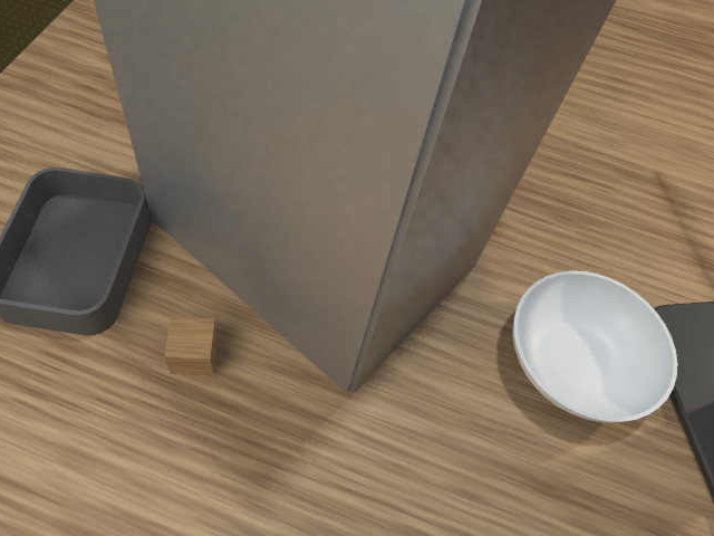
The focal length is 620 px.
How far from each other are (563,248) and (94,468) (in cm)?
43.8

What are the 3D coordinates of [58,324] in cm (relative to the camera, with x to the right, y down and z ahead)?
(-23.1, 4.4, 47.3)

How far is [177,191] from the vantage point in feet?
1.519

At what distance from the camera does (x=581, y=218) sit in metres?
0.609

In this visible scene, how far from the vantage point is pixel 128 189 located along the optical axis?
0.534m

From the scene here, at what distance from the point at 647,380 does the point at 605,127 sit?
0.297m

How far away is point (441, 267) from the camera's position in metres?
0.437

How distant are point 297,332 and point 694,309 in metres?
0.348

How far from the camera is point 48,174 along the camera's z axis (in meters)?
0.524

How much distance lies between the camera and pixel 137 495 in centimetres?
42.9

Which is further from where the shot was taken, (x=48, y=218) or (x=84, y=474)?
(x=48, y=218)

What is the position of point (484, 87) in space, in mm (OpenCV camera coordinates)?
(51, -73, 254)

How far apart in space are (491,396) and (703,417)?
0.166m

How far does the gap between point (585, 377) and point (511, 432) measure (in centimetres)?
8.1

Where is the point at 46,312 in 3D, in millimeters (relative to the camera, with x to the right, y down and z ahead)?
(-232, 33, 456)

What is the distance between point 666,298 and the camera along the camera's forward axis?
1.875 feet

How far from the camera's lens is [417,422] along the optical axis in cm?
48.2

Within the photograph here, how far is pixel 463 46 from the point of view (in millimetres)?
211

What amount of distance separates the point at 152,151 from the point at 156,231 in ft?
0.372
